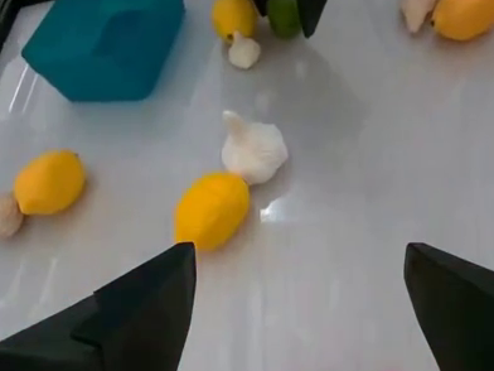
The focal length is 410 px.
(1) Moving the yellow fruit seen at (51,181) toward the garlic bulb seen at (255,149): is that a move to the left or to the right in this view?
A: left
B: right
Solution: B
(2) Given that the yellow fruit seen at (51,181) won't move, must the olive-green oval fruit seen at (282,5) go left or right to reach it?
A: right
B: left
Solution: B
(3) Toward the garlic bulb in the image: is the olive-green oval fruit seen at (282,5) moved up or down?
A: down
B: up
Solution: A
